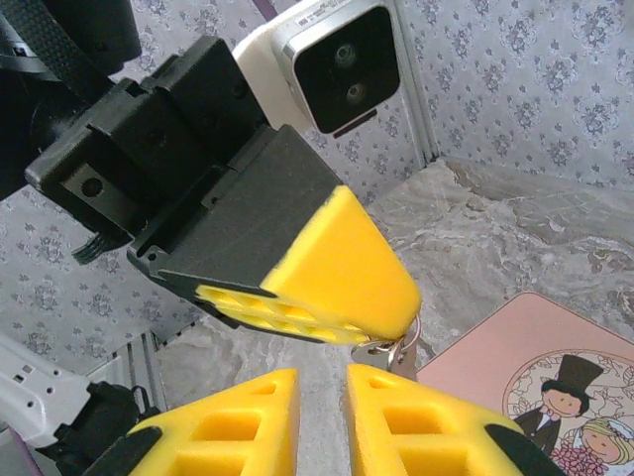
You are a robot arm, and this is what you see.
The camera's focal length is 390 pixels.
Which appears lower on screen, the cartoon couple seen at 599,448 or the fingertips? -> The cartoon couple seen at 599,448.
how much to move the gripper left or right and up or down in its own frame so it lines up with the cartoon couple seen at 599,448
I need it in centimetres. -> Right by 19.1 centimetres and down by 16.9 centimetres.
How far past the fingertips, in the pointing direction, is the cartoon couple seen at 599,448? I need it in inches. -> 4.1 inches.
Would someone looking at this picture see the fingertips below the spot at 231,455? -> No.
